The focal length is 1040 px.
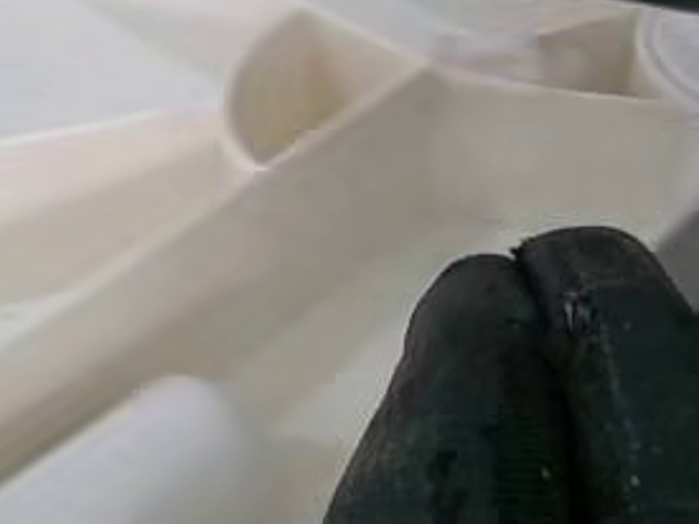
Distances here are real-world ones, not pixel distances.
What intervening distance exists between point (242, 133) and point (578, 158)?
0.058 metres

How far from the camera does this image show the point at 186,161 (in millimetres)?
182

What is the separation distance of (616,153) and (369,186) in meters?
0.041

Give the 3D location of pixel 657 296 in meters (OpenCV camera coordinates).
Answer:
(0.023, 0.003, 0.075)

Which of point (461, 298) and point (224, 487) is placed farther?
point (224, 487)

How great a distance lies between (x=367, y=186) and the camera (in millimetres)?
174

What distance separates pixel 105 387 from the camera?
6.08 inches

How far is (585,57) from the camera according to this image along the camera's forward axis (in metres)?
0.173

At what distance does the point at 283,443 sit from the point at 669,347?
93 millimetres

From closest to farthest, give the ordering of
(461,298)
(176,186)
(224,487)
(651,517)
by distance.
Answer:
(651,517) < (461,298) < (224,487) < (176,186)

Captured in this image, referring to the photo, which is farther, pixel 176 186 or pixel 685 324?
pixel 176 186

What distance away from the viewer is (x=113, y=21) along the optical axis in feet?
0.817

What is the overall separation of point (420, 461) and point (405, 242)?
0.115 m

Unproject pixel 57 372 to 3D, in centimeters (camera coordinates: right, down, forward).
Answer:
(-4.0, 1.5, 15.1)

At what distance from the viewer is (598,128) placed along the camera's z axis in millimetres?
168

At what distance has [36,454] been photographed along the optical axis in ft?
0.488

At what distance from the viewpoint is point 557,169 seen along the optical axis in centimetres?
17.3

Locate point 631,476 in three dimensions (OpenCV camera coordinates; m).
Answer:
(0.017, 0.013, 0.062)

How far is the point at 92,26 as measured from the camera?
0.249 meters

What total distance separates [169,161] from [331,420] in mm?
56

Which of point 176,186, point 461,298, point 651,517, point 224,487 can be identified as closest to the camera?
point 651,517
